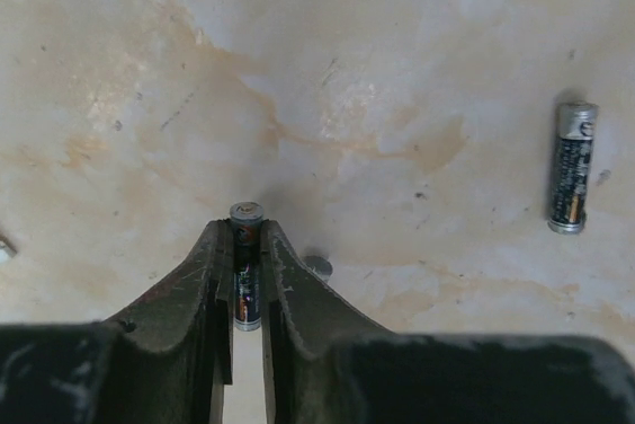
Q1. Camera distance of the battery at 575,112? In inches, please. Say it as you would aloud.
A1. six inches

